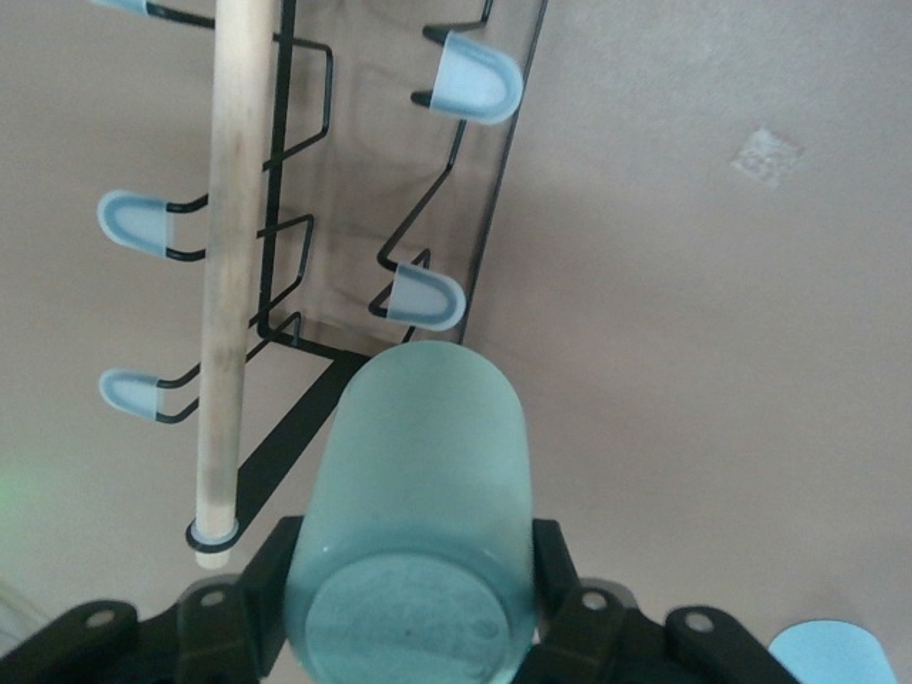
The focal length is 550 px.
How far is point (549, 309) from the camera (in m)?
0.332
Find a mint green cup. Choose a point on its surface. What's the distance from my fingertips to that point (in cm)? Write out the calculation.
Where the fingertips would meet: pixel (423, 545), depth: about 16.4 cm
Mint green cup: pixel (409, 584), depth: about 12.0 cm
Ahead = object depth - fingertip depth = 12.0 - 16.4 = -4.4 cm
Right of the fingertips: about 0.0 cm
Down from the fingertips: about -0.7 cm
Distance = sqrt(ahead^2 + right^2 + down^2) = sqrt((-4.4)^2 + 0.0^2 + (-0.7)^2) = 4.5 cm
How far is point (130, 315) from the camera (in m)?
0.382
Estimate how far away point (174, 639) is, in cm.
10.4
